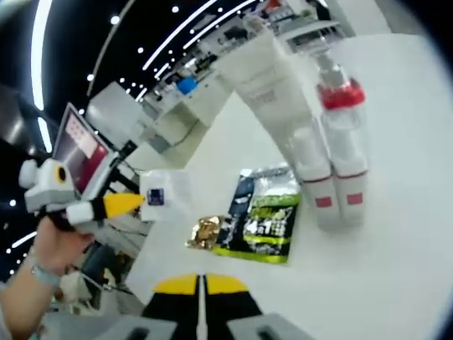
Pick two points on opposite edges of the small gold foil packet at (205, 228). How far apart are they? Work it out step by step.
Actual size: about 6.0 cm
Endpoints: (199, 249), (210, 216)
Size in the image = sqrt((210 - 199)^2 + (249 - 216)^2) = 35 px
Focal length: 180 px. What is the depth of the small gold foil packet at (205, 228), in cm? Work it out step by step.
Depth = focal length * actual size / size in the image = 180 * 6.0 / 35 = 30.9 cm
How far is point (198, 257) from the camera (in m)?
0.270
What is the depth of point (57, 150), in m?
0.507
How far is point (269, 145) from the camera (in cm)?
31.5
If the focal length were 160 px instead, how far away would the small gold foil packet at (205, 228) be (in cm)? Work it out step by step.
Depth = focal length * actual size / size in the image = 160 * 6.0 / 35 = 27.4 cm
